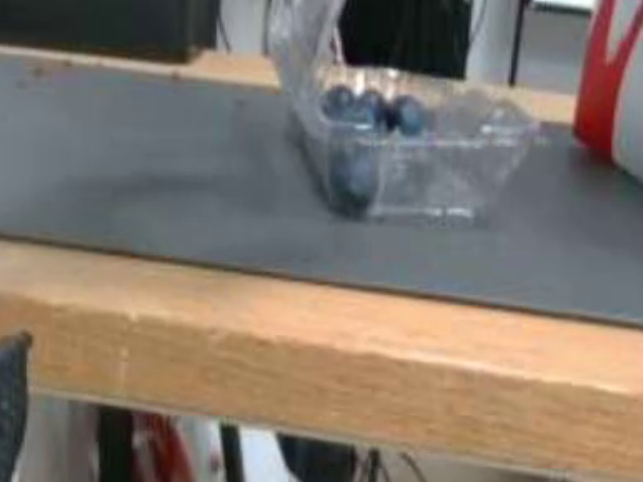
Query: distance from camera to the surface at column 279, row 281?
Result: approx. 27.4 centimeters
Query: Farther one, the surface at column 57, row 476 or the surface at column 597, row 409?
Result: the surface at column 57, row 476
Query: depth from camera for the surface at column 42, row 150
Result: approx. 39.1 centimeters
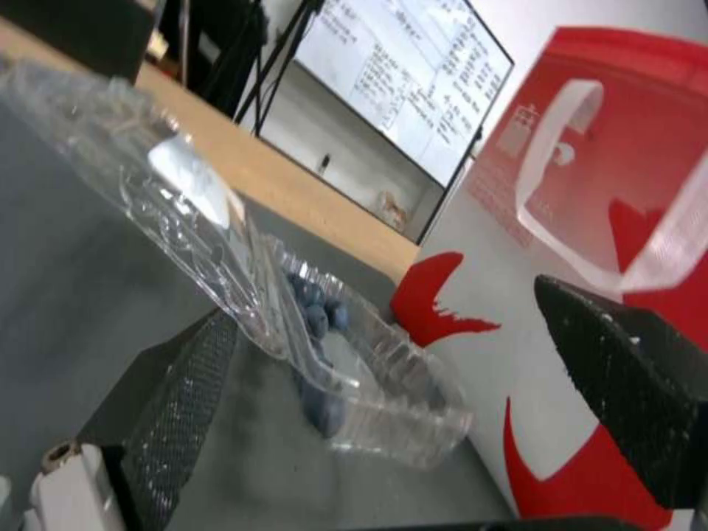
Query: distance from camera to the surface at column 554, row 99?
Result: approx. 29.8 centimeters
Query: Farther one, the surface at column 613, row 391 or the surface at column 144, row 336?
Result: the surface at column 144, row 336
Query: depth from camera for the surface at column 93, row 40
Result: approx. 37.2 centimeters
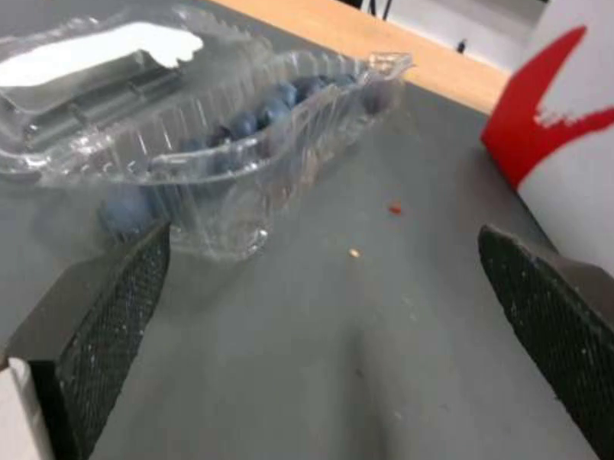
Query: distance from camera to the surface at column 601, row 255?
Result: approx. 22.5 centimeters
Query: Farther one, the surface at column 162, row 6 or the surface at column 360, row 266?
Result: the surface at column 162, row 6
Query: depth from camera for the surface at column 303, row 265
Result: approx. 17.7 centimeters
